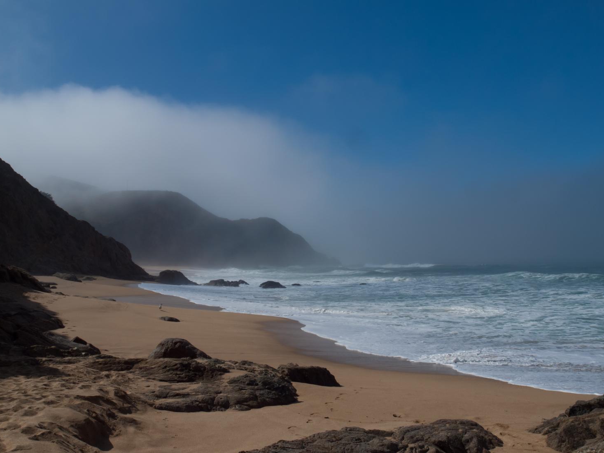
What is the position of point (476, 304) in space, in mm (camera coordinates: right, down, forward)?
(7153, 3195, 17661)

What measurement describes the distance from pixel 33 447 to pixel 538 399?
6223 mm

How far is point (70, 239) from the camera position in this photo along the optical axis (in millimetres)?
33438

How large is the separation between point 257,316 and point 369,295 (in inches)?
398

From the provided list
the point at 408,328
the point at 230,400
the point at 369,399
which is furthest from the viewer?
the point at 408,328

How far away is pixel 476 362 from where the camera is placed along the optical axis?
8.53m

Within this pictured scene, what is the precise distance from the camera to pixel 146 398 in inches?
177

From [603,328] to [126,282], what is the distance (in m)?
29.2

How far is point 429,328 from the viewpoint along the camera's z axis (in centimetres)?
1244

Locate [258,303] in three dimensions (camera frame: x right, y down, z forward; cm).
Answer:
(-204, 367, 2041)

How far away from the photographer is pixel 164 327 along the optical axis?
10714 mm

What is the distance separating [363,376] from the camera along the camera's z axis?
7319mm

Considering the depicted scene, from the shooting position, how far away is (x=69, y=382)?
449 centimetres

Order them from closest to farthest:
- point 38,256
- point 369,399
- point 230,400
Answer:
point 230,400, point 369,399, point 38,256

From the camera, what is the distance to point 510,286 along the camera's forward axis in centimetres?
2542

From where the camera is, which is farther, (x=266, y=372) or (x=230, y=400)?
(x=266, y=372)

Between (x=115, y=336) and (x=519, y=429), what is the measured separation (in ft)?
24.7

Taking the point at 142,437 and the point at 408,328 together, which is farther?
the point at 408,328

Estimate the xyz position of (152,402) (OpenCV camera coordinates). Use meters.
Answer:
(-1.52, 1.80, 4.40)

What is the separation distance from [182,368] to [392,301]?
15711 millimetres

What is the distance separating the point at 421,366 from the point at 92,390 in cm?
613

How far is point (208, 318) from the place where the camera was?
13.7m

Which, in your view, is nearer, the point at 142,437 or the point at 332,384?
the point at 142,437
